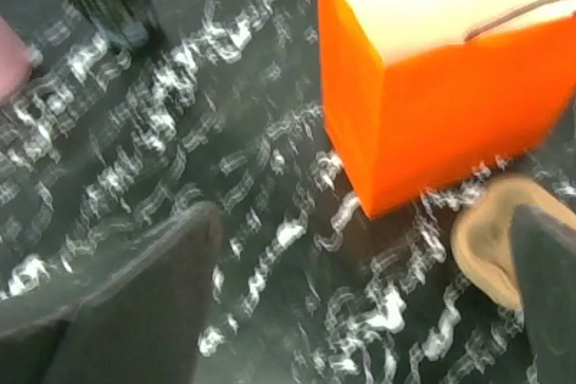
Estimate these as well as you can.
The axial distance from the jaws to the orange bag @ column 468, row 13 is 0.212 m.
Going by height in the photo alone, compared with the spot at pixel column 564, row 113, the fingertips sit lower.
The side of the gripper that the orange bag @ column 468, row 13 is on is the right.
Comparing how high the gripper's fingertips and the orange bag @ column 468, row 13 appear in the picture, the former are lower.
